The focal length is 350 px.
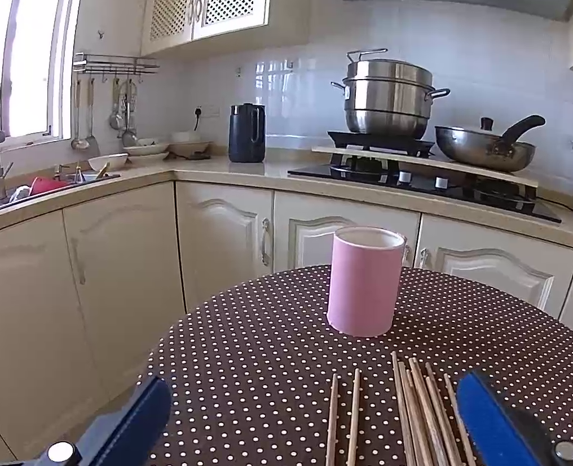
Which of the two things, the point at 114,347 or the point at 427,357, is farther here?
the point at 114,347

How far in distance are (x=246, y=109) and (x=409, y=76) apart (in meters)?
0.611

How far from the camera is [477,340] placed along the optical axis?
0.365 meters

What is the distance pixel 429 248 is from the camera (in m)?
0.783

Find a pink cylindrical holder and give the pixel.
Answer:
(364,281)

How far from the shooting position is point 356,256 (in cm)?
35.7

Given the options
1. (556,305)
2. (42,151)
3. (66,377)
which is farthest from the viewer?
(42,151)

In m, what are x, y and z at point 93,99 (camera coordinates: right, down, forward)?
(-0.876, -0.629, 1.319)

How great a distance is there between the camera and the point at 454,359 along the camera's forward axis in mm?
333

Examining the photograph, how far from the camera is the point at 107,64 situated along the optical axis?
4.351ft

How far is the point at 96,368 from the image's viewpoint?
93.7 centimetres

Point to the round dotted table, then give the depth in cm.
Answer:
[252, 352], 35.0 cm

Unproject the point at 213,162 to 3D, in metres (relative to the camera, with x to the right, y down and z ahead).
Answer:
(-0.289, -0.279, 1.336)

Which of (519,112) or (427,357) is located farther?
(519,112)

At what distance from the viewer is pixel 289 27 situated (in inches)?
48.33

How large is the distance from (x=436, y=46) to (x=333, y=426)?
1.360m

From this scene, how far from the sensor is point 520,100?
1008 mm

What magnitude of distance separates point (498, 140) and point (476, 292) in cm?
49.2

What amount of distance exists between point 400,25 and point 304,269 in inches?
45.98
